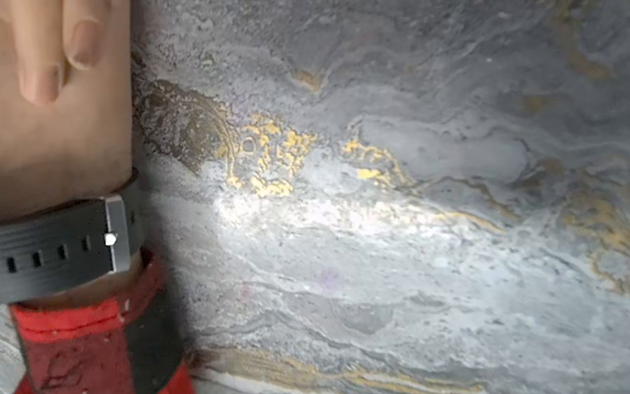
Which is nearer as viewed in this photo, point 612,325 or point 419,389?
point 612,325

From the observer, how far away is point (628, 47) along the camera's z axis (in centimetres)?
12.3

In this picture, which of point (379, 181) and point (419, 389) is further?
point (419, 389)

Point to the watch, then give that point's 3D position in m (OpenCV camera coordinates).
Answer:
(32, 251), at (-0.086, 0.016, 0.129)

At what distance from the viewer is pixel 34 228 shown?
0.13m

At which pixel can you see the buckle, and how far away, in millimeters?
(118,239), 144 millimeters

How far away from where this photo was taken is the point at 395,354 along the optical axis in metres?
0.17

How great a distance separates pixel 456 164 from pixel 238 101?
0.206ft

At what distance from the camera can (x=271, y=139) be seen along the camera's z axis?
0.15 metres

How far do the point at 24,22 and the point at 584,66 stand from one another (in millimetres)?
137

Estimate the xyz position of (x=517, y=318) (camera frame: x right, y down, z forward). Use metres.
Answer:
(0.052, 0.031, 0.153)

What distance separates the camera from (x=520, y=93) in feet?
0.43

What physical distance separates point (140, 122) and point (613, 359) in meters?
0.15

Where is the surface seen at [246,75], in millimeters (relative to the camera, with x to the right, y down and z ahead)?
(-22, -35, 142)

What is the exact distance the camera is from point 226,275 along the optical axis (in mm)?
172

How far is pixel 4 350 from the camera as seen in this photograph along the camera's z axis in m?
0.23

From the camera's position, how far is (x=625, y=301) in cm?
14.5
